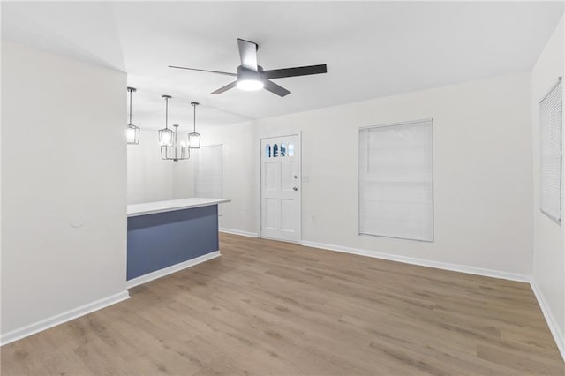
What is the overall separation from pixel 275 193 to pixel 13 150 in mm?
3723

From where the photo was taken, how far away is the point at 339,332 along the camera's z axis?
6.91 feet

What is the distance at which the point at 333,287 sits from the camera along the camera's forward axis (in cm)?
296

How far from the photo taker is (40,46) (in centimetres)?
213

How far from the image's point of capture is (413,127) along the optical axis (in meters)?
3.75

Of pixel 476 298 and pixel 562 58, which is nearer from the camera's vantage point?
pixel 562 58

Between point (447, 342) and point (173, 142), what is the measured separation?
162 inches

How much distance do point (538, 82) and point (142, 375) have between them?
428 cm

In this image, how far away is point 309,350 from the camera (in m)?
1.89

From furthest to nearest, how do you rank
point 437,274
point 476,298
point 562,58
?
point 437,274
point 476,298
point 562,58

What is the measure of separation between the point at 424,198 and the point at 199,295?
3161 millimetres

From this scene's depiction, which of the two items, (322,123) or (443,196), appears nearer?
(443,196)

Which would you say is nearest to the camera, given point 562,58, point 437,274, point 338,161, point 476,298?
point 562,58

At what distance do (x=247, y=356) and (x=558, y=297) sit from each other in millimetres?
2382

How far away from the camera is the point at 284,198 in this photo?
5066 millimetres

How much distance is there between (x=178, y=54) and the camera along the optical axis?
101 inches

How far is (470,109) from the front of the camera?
327cm

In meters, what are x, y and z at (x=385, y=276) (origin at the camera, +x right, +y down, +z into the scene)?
(1.27, 1.10, 3.25)

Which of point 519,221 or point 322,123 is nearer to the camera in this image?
point 519,221

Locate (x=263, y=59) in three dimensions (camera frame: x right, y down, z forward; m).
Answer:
(-0.19, -1.31, 2.69)

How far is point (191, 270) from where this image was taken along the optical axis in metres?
3.52

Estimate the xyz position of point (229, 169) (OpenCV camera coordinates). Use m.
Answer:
(-1.17, -0.42, 5.86)

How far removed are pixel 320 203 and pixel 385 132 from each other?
1.54 m
